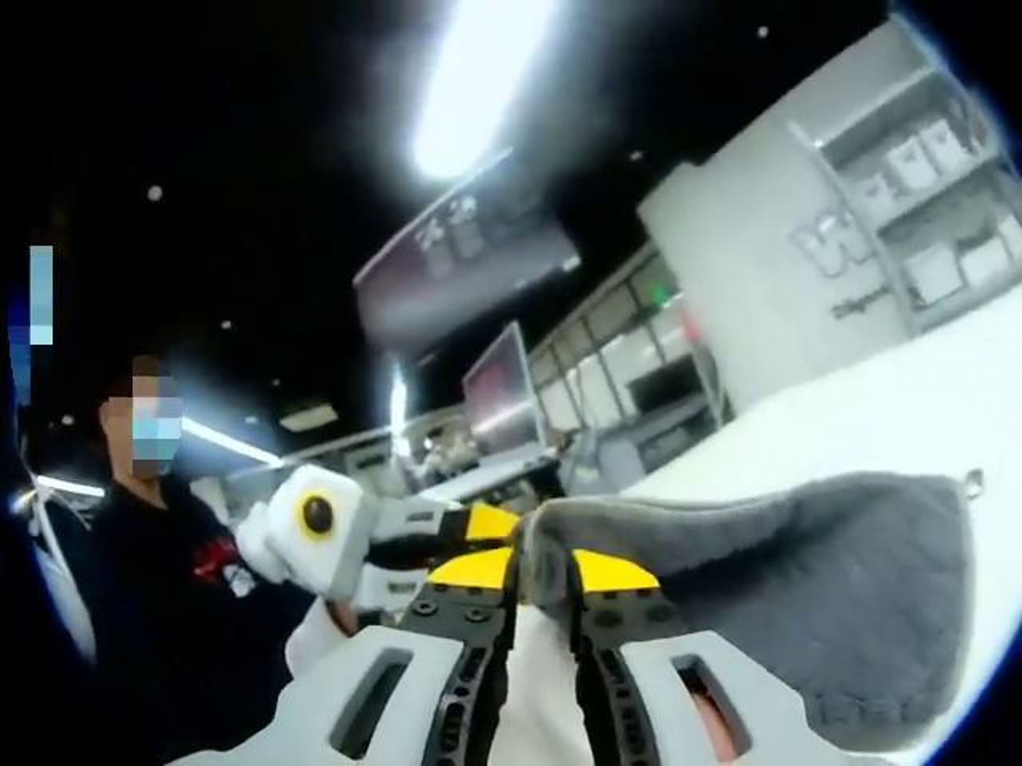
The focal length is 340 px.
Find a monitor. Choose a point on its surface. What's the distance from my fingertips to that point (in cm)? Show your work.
Where the fingertips would meet: at (562, 536), depth ≈ 12.8 cm
Monitor: at (502, 406), depth ≈ 70.1 cm
Ahead = object depth − fingertip depth = 70.1 − 12.8 = 57.3 cm
Right of the fingertips ≈ -7.8 cm
Down from the fingertips ≈ -3.8 cm
Straight-line distance = √(ahead² + right² + down²) = √(57.3² + (-7.8)² + (-3.8)²) = 58.0 cm
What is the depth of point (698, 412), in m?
2.50
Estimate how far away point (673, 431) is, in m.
2.32
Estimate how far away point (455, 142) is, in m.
1.44
